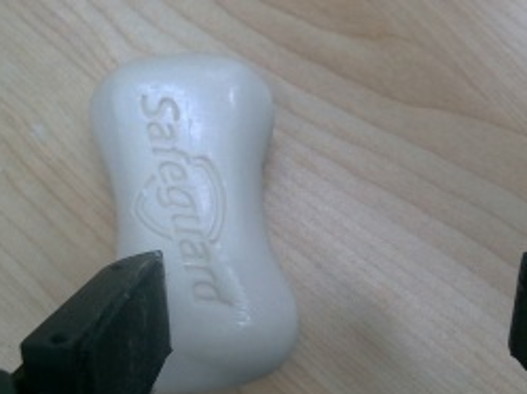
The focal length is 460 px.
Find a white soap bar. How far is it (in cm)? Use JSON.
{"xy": [180, 109], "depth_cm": 11.8}
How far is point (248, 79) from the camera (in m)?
0.129
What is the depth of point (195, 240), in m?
0.113
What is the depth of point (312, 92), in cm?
15.5
